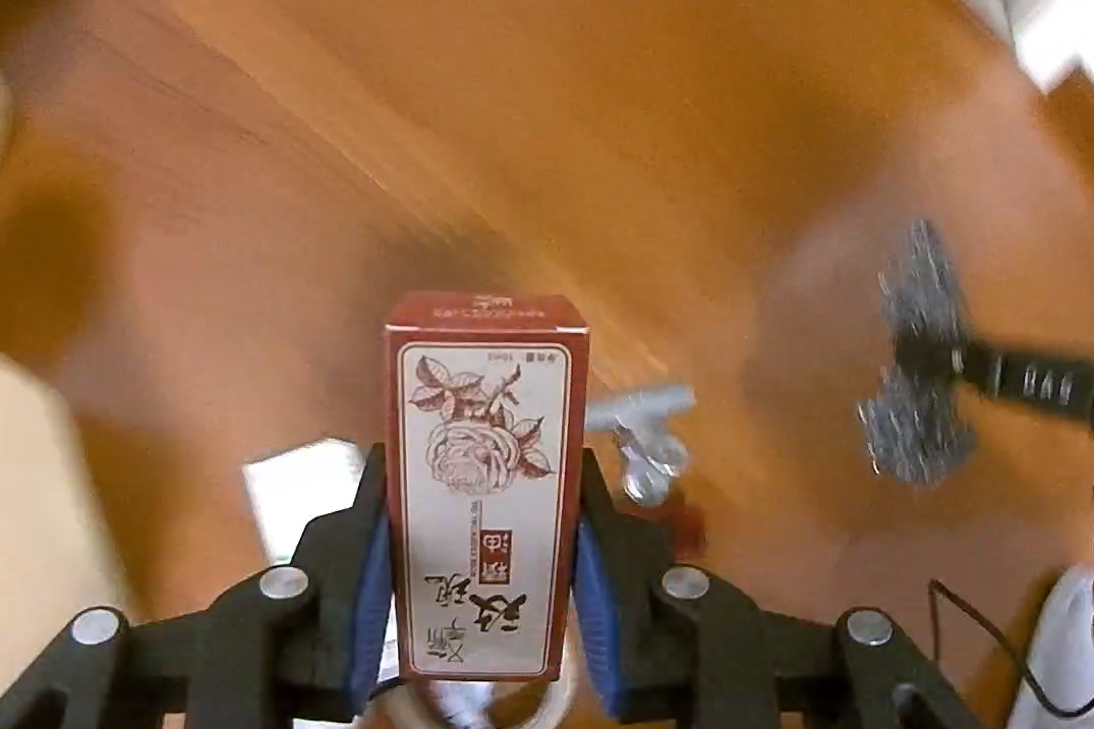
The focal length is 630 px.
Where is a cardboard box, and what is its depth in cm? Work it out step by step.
Position in the image: (485, 378)
Opposite edges: (388, 486), (578, 486)
Span in pixels = 578 - 388 = 190 px
True span: about 3.3 cm
Depth = focal length * true span / span in pixels = 630 * 3.3 / 190 = 10.9 cm
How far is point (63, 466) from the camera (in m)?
0.298
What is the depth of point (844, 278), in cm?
42.8
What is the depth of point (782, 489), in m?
0.358
